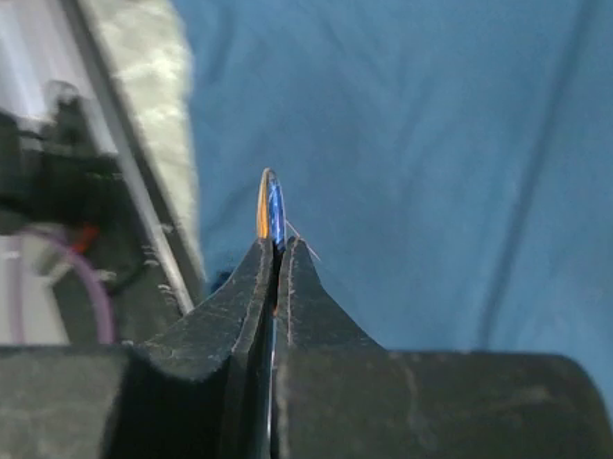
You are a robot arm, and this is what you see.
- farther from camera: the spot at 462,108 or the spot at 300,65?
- the spot at 300,65
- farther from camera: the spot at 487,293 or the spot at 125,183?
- the spot at 125,183
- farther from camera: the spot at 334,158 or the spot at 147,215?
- the spot at 147,215
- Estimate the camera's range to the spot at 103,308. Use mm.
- 473 millimetres
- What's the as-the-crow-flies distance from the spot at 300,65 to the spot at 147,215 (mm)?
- 189 millimetres
